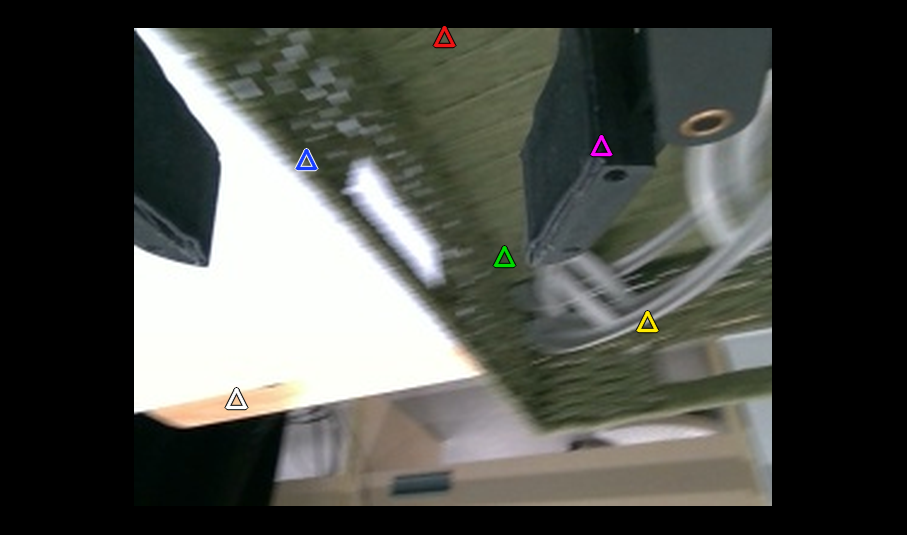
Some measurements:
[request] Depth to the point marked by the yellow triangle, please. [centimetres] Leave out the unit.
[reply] 33.2
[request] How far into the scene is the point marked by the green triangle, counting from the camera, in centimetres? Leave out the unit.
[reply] 38.0
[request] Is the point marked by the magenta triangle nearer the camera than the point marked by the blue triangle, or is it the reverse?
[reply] point marked by the magenta triangle
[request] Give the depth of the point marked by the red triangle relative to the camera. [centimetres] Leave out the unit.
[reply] 26.0
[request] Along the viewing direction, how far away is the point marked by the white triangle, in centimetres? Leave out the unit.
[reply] 67.0
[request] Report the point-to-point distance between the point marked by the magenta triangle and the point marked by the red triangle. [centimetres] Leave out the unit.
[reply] 21.6
